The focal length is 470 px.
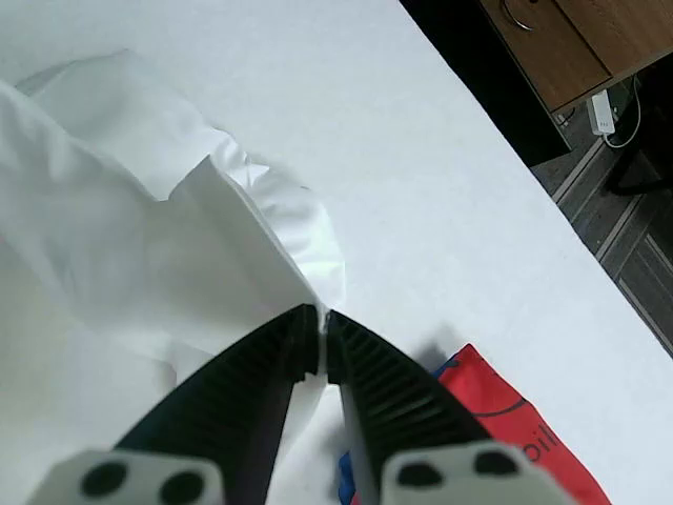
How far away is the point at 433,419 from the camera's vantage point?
0.299ft

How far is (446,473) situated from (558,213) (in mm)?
441

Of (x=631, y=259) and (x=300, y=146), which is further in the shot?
(x=631, y=259)

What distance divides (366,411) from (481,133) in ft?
1.309

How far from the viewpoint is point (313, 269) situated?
1.138ft

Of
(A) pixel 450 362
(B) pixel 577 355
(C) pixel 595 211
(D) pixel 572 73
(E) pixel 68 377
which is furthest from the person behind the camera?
(C) pixel 595 211

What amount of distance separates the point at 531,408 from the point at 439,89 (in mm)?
282

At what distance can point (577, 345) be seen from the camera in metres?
0.436

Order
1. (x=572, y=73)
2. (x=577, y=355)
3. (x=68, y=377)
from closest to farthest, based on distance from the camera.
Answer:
1. (x=68, y=377)
2. (x=577, y=355)
3. (x=572, y=73)

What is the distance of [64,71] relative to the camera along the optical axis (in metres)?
0.311

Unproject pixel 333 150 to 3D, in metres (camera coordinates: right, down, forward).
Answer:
(-0.011, -0.082, 0.380)

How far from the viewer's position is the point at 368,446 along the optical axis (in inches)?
3.33

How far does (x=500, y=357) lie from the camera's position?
0.399 m

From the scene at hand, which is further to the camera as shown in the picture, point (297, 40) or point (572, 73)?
point (572, 73)

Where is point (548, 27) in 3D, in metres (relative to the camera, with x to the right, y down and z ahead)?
(0.528, -0.590, 1.248)

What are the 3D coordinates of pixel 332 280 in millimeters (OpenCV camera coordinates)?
(-11, 20, 353)

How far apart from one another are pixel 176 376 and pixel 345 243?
151 millimetres

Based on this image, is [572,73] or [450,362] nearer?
[450,362]

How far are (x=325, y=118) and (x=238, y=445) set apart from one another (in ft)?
1.088

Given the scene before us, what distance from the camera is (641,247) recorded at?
5.701 ft

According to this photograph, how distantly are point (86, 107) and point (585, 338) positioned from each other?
1.468 feet

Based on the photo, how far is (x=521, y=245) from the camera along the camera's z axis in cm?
43.5

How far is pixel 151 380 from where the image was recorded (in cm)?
29.4
